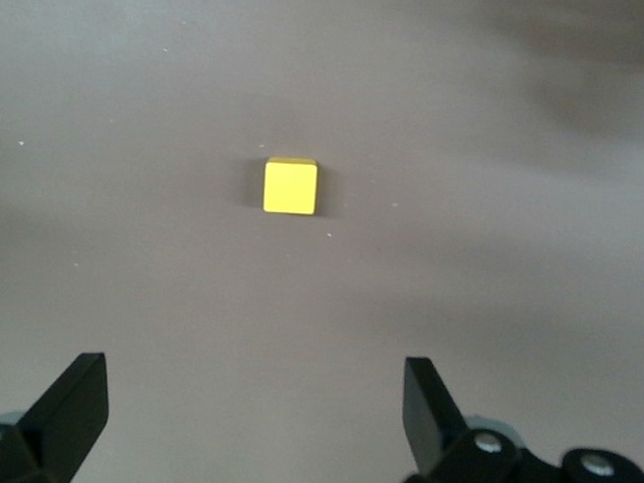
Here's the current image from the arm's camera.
State the gripper-frame displacement from the fingertips to the yellow block.
a) right 9 millimeters / down 28 millimeters / forward 343 millimeters
b) right 9 millimeters / up 28 millimeters / forward 343 millimeters
=> b
